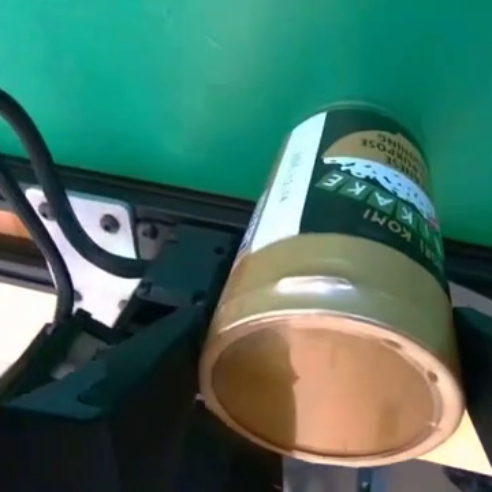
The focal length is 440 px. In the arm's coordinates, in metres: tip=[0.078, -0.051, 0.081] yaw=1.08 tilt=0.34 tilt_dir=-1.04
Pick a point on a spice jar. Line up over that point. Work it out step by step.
Spice jar: pixel (332, 321)
Going straight down, the gripper lands at: (315, 327)
Offset right in the image ~ 0.004 m
Offset up in the image ~ 0.020 m
Image right, in the arm's axes = (cos(yaw), sin(yaw)) = (cos(1.08), sin(1.08)) = (0.471, 0.882)
Image up, in the arm's axes = (-sin(yaw), cos(yaw)) = (-0.882, 0.471)
Move = offset right * image right + offset up * image up = 0.004 * (0.471, 0.882) + 0.020 * (-0.882, 0.471) = (-0.016, 0.013) m
Target = tip + move = (0.078, -0.051) + (-0.016, 0.013) = (0.062, -0.038) m
Length of the move = sqrt((-0.016)**2 + 0.013**2) = 0.021 m
Lined up before moving (within 0.02 m)? 0.021 >= 0.02, so no
